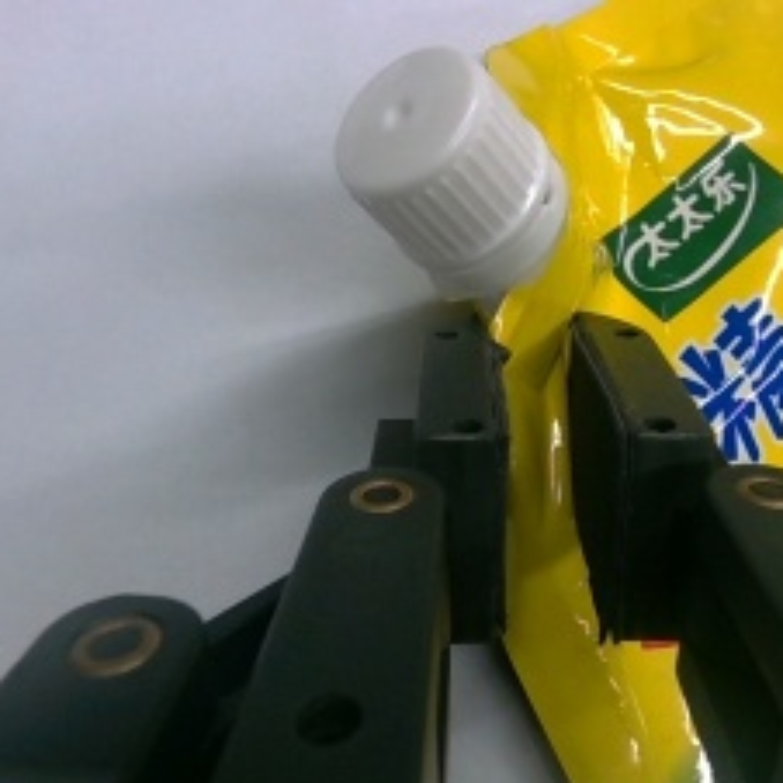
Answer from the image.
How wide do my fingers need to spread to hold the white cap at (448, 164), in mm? 21
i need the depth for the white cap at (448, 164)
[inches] 3
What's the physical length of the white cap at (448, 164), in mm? 31
